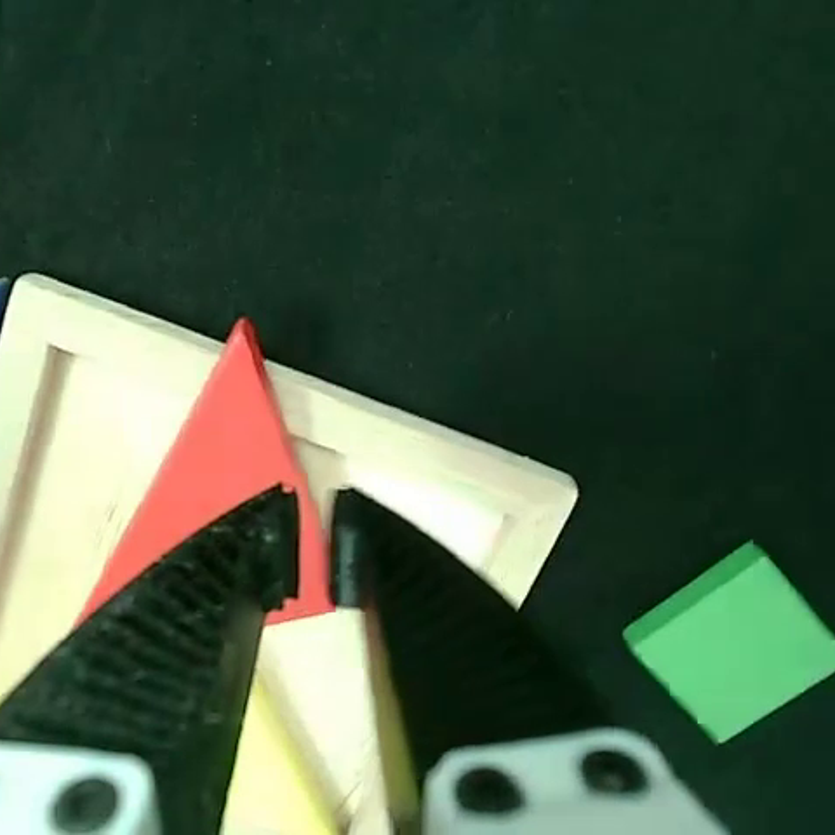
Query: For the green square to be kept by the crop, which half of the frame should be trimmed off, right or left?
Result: Left
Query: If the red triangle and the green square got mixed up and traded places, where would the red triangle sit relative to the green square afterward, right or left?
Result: Right
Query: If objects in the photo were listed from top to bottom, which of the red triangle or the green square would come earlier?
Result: The red triangle
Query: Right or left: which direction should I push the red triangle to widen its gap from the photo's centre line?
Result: Left
